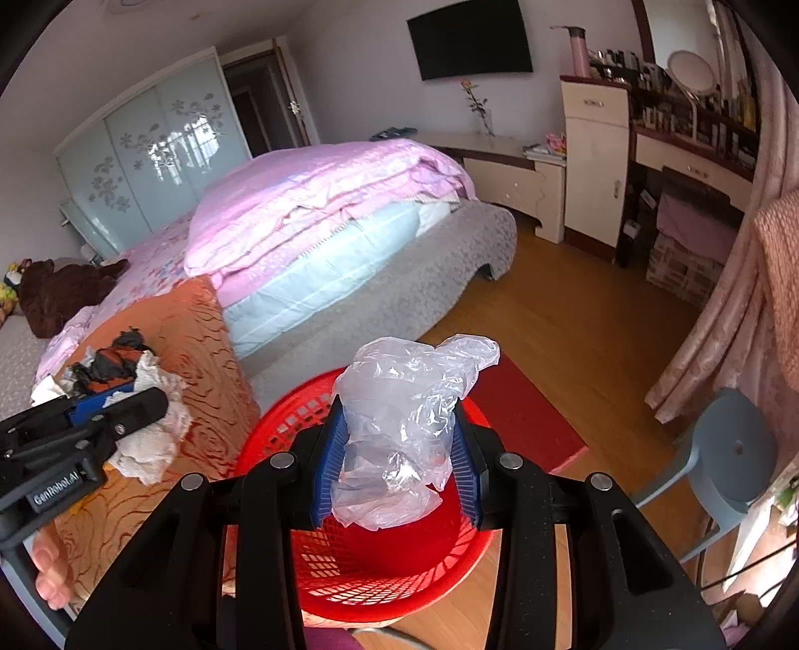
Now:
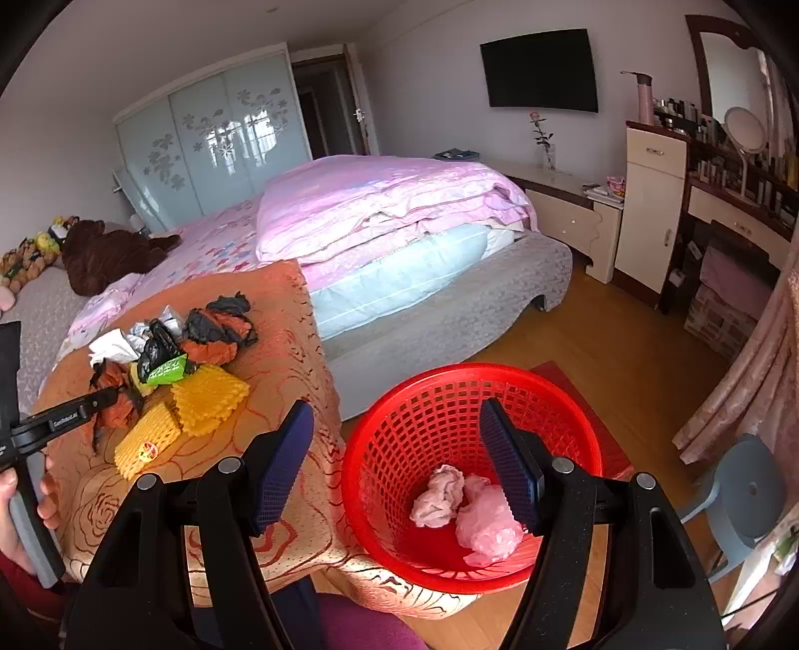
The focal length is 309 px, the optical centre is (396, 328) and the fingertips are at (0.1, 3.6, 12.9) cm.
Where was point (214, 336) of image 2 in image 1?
[114, 374]
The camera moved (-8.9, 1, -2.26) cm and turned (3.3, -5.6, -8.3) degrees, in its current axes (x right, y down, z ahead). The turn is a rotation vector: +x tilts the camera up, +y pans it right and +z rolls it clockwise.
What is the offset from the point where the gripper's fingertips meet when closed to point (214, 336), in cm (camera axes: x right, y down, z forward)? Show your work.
Same point in image 1: (114, 374)
Lens distortion: too large to triangulate
Estimated depth ≈ 24.5 cm
Right of the camera ≈ -16.5 cm
Down from the camera ≈ 0.7 cm
From the fingertips = (right, down, depth) − fingertips = (-16.5, 0.7, 24.5) − (0.1, 3.6, 12.9) = (-16.6, -2.9, 11.6) cm
Between the fingers? no
